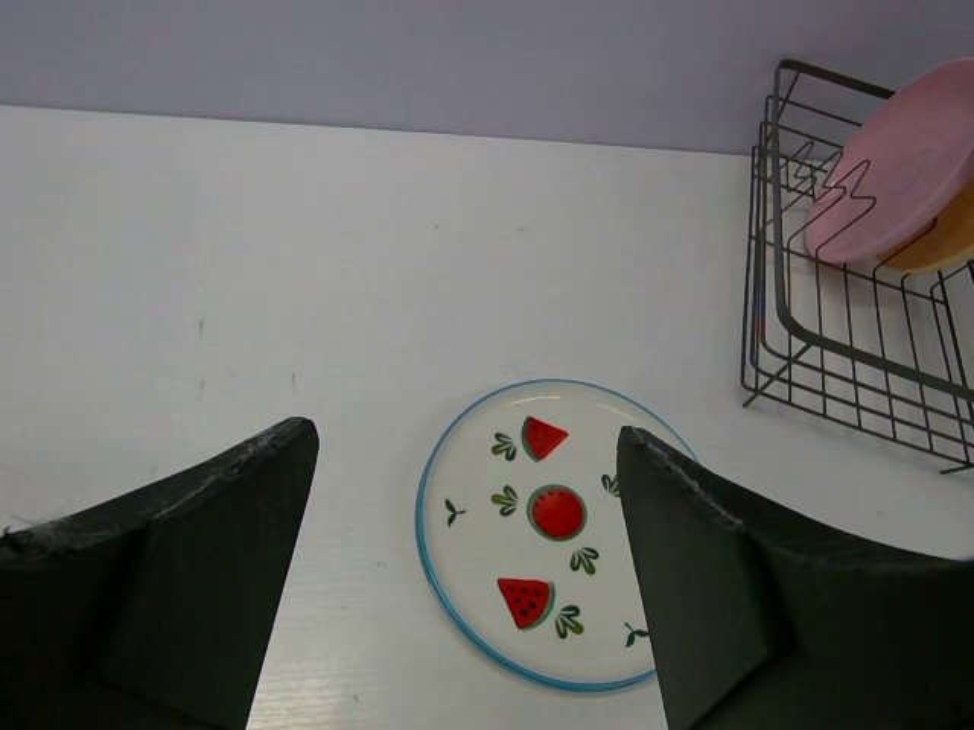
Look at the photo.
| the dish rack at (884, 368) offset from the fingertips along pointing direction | 19.1 centimetres |
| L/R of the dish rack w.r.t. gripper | right |
